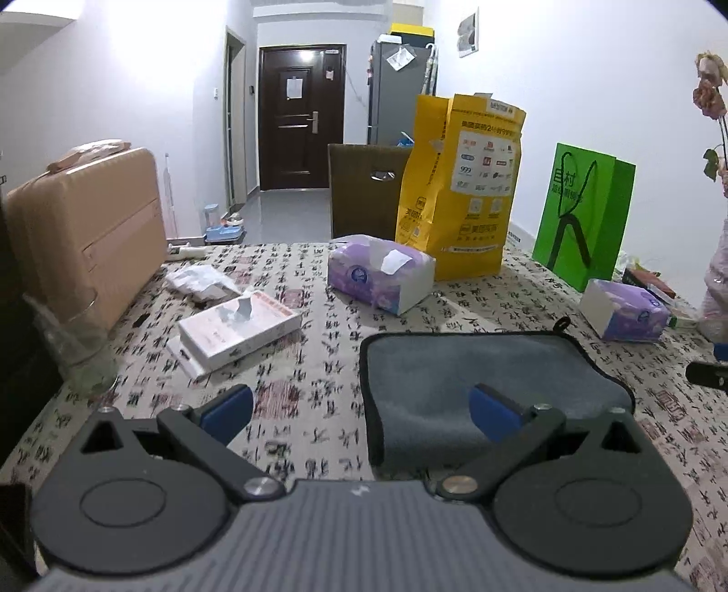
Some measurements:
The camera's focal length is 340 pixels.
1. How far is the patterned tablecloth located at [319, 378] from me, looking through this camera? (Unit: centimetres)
34.8 cm.
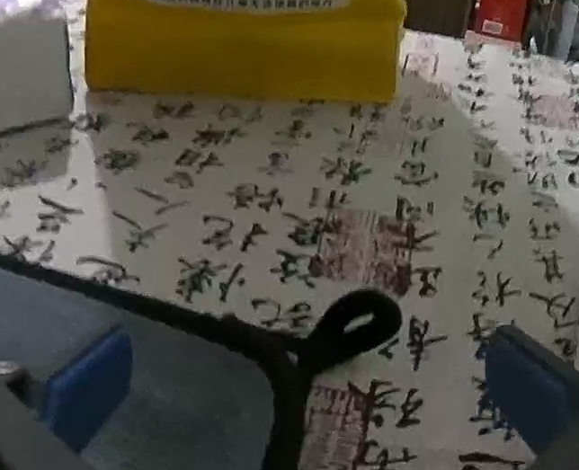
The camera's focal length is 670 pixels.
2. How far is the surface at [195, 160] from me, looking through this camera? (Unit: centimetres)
31.0 cm.
